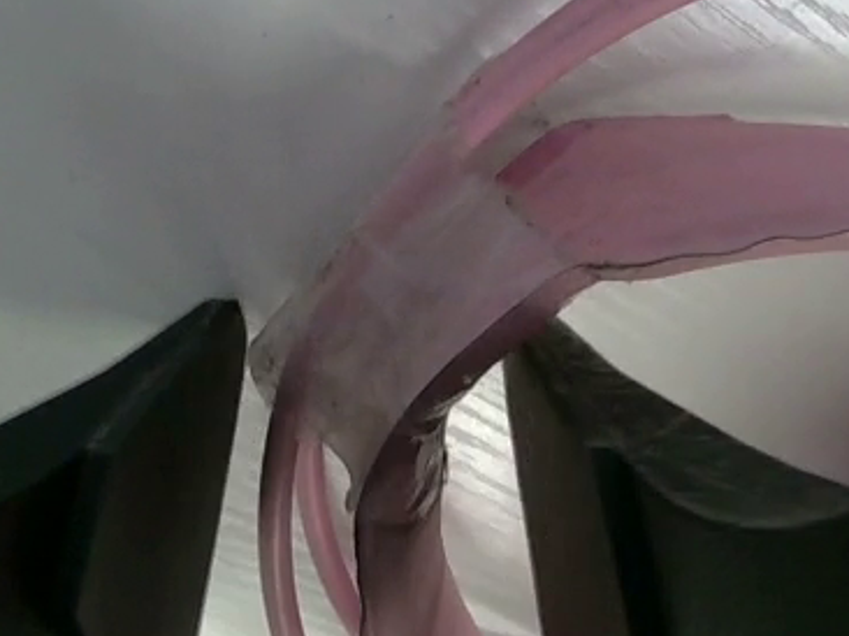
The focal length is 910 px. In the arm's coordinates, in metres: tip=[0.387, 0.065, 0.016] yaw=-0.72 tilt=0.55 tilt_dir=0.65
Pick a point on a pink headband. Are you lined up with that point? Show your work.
Pink headband: pixel (476, 244)
Where the gripper would land: (367, 316)
Error right in the image: about 0.015 m
Error up in the image: about 0.018 m
Image right, in the arm's axes = (cos(yaw), sin(yaw)) = (cos(-0.72), sin(-0.72)) = (0.752, -0.659)
Image up, in the arm's axes = (-sin(yaw), cos(yaw)) = (0.659, 0.752)
Move = error right * image right + error up * image up = 0.015 * (0.752, -0.659) + 0.018 * (0.659, 0.752) = (0.023, 0.004) m
Goal = tip + move = (0.387, 0.065) + (0.023, 0.004) = (0.410, 0.069) m
Distance to move = sqrt(0.023^2 + 0.004^2) = 0.023 m
Lined up (within 0.02 m)? 0.023 >= 0.02, so no
